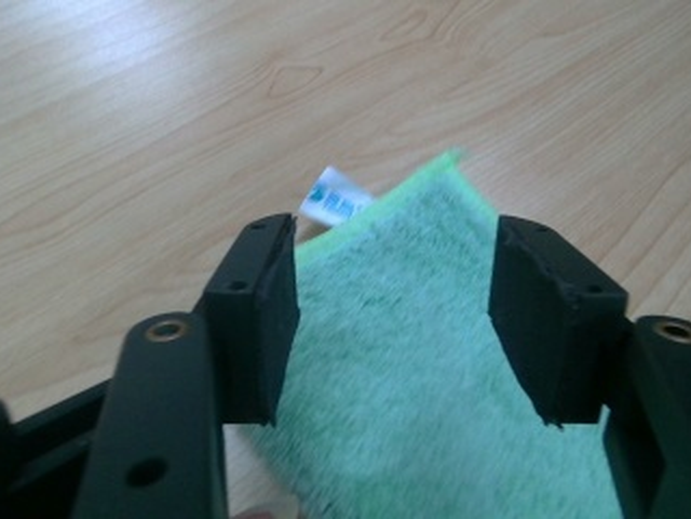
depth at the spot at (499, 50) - 24.1cm
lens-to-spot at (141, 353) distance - 7.0cm
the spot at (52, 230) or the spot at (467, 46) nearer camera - the spot at (52, 230)
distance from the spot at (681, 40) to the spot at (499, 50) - 11.2cm
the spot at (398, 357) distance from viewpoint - 15.9cm
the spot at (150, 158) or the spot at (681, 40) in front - the spot at (150, 158)
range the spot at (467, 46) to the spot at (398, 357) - 17.2cm
